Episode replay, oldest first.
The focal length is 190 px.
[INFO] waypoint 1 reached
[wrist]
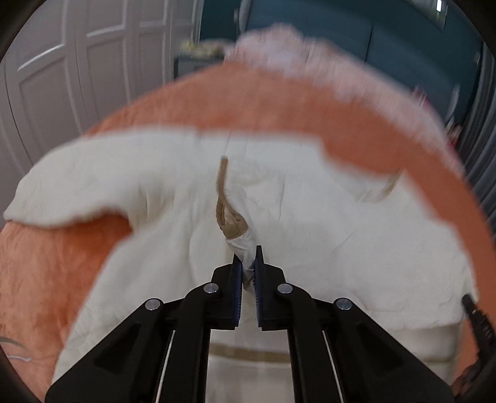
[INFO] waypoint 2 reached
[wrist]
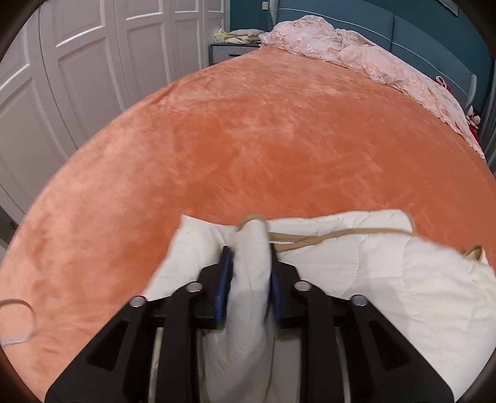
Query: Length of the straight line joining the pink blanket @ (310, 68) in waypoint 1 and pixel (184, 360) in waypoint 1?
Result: Best guess: 1073 millimetres.
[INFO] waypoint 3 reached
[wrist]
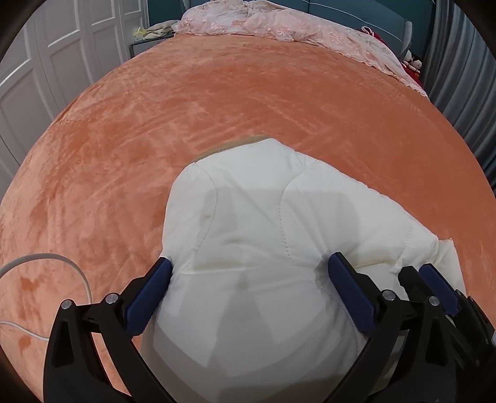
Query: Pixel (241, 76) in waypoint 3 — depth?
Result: 358 millimetres or so.
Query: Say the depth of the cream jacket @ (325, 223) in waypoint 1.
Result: It's roughly 197 millimetres from the lens.
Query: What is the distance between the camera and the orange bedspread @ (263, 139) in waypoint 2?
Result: 231 millimetres or so.
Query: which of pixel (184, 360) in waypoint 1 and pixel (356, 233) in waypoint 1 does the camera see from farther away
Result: It would be pixel (356, 233) in waypoint 1.
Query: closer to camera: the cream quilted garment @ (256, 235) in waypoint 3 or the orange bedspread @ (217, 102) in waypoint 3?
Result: The cream quilted garment is the nearer one.
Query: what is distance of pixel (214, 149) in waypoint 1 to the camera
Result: The depth is 248 millimetres.
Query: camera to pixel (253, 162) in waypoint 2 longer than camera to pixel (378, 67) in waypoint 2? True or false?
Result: false
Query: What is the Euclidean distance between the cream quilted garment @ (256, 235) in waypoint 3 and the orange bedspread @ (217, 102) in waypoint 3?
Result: Around 252 millimetres, point to point.
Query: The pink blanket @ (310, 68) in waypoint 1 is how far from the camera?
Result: It's 758 millimetres away.
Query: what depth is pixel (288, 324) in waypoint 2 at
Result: Close to 63 millimetres.
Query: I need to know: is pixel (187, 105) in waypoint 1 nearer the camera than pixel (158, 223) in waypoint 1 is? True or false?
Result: false
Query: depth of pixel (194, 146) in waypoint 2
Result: 215 millimetres from the camera.
